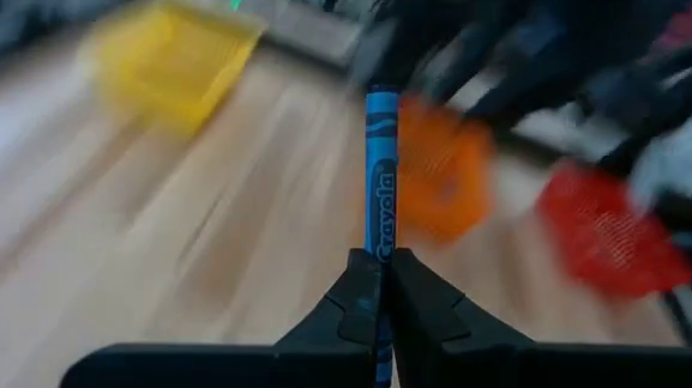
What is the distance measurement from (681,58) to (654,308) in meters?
0.304

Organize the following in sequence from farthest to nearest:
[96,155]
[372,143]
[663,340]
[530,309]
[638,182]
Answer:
[638,182], [663,340], [530,309], [96,155], [372,143]

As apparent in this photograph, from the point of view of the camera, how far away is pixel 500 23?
0.244 meters

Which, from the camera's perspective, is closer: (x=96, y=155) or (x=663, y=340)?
(x=96, y=155)

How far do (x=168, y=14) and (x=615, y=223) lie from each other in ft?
1.936

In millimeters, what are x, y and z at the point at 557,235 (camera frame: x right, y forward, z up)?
(246, 448, -48)

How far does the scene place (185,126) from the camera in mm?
371

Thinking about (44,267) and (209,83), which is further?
(209,83)

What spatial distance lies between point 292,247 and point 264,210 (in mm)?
45

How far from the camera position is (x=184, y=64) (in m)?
0.451

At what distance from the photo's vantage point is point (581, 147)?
0.639 m

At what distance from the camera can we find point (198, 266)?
11.14 inches

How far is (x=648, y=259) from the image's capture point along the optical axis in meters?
0.429

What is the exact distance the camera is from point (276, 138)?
16.60 inches

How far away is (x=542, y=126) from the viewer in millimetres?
655

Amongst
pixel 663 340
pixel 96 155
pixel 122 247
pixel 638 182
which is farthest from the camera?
pixel 638 182

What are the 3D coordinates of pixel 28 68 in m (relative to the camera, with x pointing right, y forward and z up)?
(-0.303, 0.371, 0.120)

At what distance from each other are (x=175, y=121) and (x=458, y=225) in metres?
0.285

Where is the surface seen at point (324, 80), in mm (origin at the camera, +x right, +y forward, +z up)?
(-30, 549, 159)

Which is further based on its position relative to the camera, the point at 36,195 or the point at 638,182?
the point at 638,182

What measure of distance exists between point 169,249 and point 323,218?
13.3cm

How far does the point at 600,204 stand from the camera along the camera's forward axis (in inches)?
19.45

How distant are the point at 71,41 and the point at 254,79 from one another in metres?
0.197
